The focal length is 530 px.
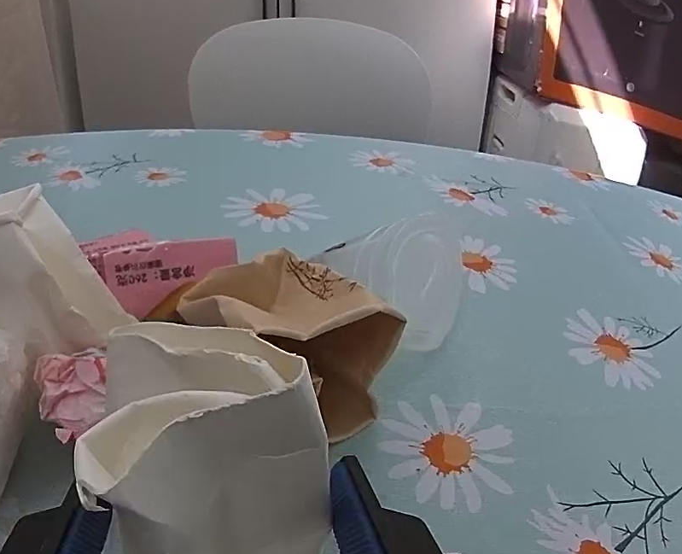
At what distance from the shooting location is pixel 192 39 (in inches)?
42.91

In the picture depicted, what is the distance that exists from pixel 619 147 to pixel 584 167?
98 mm

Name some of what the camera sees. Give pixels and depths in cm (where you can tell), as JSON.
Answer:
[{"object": "clear plastic cup", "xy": [412, 275]}, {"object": "pink paper ball", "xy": [75, 390], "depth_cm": 14.5}, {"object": "crushed white paper cup", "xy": [224, 497], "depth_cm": 9.1}]

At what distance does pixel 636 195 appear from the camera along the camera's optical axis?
0.479 meters

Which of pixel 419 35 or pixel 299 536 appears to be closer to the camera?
pixel 299 536

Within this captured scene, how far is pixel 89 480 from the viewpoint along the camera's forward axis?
0.078 metres

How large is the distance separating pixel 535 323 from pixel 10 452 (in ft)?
0.821

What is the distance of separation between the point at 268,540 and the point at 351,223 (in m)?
0.251

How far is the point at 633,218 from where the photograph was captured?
422 millimetres

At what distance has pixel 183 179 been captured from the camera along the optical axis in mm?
376

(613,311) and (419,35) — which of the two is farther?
(419,35)

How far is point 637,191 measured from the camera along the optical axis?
488 millimetres

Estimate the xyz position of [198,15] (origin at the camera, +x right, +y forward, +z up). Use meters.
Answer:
(-0.287, 1.060, 0.603)

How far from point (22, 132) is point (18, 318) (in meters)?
0.655

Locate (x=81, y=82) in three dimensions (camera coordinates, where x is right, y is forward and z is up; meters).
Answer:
(-0.602, 1.113, 0.499)

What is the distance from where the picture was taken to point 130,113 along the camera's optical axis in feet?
3.845

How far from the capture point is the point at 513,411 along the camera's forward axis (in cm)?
21.3

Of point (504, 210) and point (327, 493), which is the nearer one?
point (327, 493)
